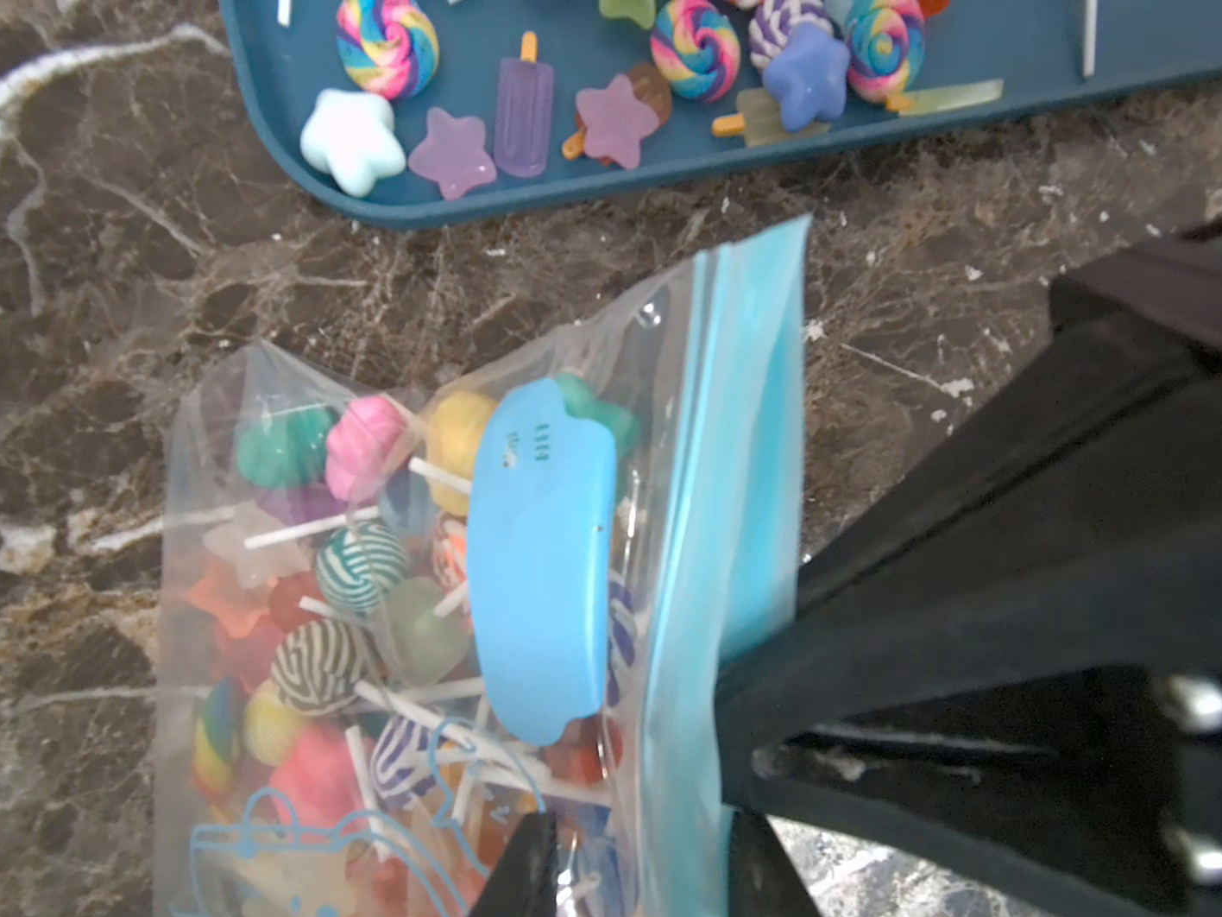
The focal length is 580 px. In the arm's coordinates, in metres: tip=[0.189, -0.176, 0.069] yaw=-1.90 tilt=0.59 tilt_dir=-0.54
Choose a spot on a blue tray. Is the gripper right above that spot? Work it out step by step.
Blue tray: pixel (1162, 41)
Where the gripper would land: (639, 847)
Offset right in the picture ≈ 0.177 m
Offset up in the picture ≈ 0.201 m
Picture right, in the arm's axes = (cos(yaw), sin(yaw)) = (cos(-1.90), sin(-1.90)) = (-0.323, -0.946)
Picture up, in the arm's axes = (-sin(yaw), cos(yaw)) = (0.946, -0.323)
Move = offset right * picture right + offset up * picture up = 0.177 * (-0.323, -0.946) + 0.201 * (0.946, -0.323) = (0.133, -0.232) m
Target = tip + move = (0.189, -0.176) + (0.133, -0.232) = (0.322, -0.408) m
Distance to move = sqrt(0.133^2 + (-0.232)^2) = 0.267 m
Lined up (within 0.02 m)? 0.267 >= 0.02, so no
